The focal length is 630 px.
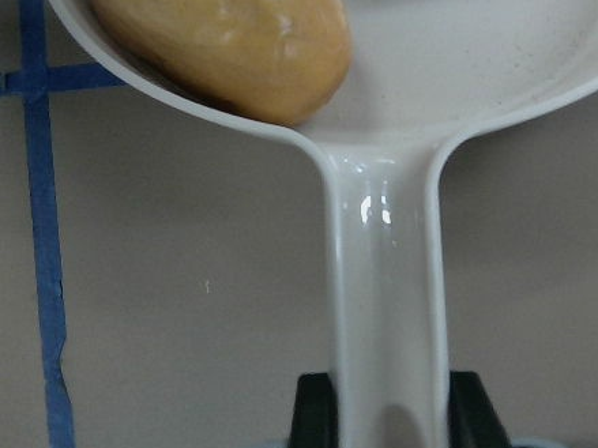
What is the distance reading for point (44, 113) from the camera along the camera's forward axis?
250 mm

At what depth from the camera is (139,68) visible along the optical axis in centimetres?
19.2

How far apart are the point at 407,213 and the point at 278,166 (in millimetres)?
93

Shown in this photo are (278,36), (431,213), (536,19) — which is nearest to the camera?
(431,213)

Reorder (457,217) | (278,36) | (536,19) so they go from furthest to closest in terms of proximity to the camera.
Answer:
1. (457,217)
2. (536,19)
3. (278,36)

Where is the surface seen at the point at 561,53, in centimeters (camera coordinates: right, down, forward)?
(8.9, -5.8, 20.7)

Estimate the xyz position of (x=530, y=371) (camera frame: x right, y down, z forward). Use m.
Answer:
(0.086, 0.054, 0.233)

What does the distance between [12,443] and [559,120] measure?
0.239 m

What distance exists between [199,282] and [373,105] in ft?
0.307

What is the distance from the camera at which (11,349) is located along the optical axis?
25.0 cm

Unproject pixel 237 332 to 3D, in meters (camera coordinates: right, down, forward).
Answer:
(-0.023, 0.041, 0.243)

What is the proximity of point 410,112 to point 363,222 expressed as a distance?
7.0cm

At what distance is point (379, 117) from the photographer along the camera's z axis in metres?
0.213

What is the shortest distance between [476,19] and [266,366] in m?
0.148

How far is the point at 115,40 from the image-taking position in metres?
0.194

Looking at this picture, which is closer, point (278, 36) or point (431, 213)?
point (431, 213)

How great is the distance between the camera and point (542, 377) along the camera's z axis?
0.763ft

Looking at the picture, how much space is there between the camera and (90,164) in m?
0.249

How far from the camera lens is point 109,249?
0.811ft

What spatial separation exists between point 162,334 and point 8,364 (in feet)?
0.194

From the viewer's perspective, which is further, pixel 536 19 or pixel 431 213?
pixel 536 19

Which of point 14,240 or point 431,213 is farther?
point 14,240

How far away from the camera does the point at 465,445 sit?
133 mm
